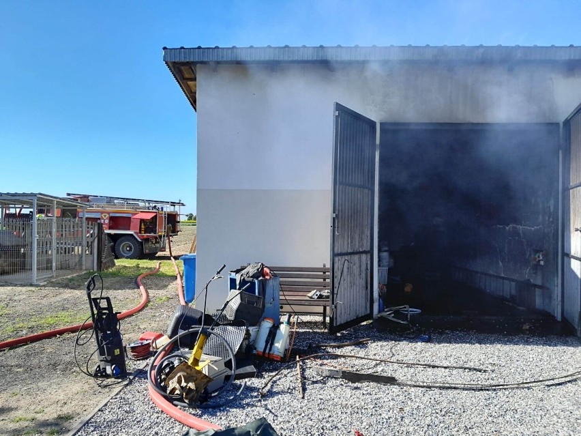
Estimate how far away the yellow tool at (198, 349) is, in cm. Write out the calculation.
Edge pixels: (206, 332), (192, 367)
True size across the line of sight ≈ 32.9 cm
Size in pixels = √((206 - 192)² + (367 - 332)²) = 38 px
Focal length ≈ 360 px
Depth = focal length · true size / size in pixels = 360 · 32.9 / 38 = 311.7 cm
